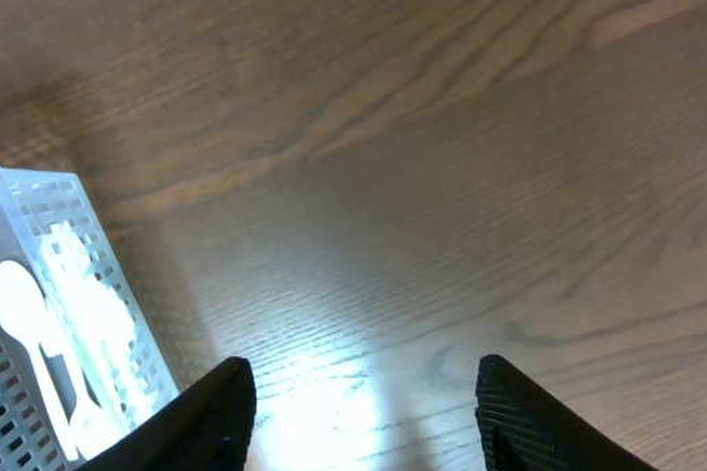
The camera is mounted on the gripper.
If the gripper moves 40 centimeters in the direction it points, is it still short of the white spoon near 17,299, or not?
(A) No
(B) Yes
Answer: A
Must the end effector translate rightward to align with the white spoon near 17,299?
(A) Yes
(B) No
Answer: B
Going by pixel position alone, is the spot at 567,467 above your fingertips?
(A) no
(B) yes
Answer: A
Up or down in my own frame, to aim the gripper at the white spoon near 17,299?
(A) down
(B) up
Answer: A
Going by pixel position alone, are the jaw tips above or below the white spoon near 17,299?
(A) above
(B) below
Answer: B
